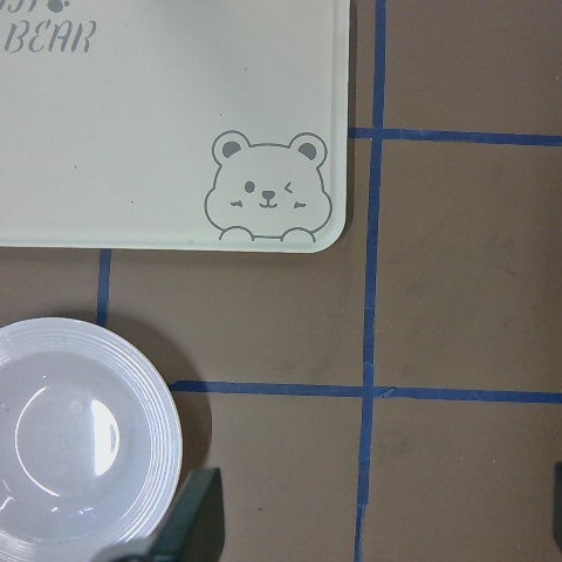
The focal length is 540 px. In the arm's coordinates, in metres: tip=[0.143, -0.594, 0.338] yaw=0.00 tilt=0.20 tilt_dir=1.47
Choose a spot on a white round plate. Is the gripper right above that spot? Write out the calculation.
White round plate: pixel (75, 444)
Where the gripper would land: (352, 377)
Offset right in the image ≈ -0.252 m
Offset up in the image ≈ -0.053 m
Image right, in the arm's axes = (cos(yaw), sin(yaw)) = (cos(0.00), sin(0.00)) = (1.000, 0.000)
Image up, in the arm's axes = (-sin(yaw), cos(yaw)) = (0.000, 1.000)
Move = offset right × image right + offset up × image up = -0.252 × (1.000, 0.000) + (-0.053) × (0.000, 1.000) = (-0.252, -0.053) m
New position = tip + move = (0.143, -0.594) + (-0.252, -0.053) = (-0.109, -0.647) m
Length of the move = √((-0.252)² + (-0.053)²) = 0.258 m
Lined up (within 0.02 m)? 0.258 ≥ 0.02, so no
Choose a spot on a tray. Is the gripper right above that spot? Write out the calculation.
Tray: pixel (135, 123)
Where the gripper would land: (352, 377)
Offset right in the image ≈ -0.195 m
Offset up in the image ≈ 0.239 m
Image right, in the arm's axes = (cos(yaw), sin(yaw)) = (cos(0.00), sin(0.00)) = (1.000, 0.000)
Image up, in the arm's axes = (-sin(yaw), cos(yaw)) = (0.000, 1.000)
Move = offset right × image right + offset up × image up = -0.195 × (1.000, 0.000) + 0.239 × (0.000, 1.000) = (-0.195, 0.239) m
New position = tip + move = (0.143, -0.594) + (-0.195, 0.239) = (-0.052, -0.355) m
Length of the move = √((-0.195)² + 0.239²) = 0.308 m
Lined up (within 0.02 m)? 0.308 ≥ 0.02, so no
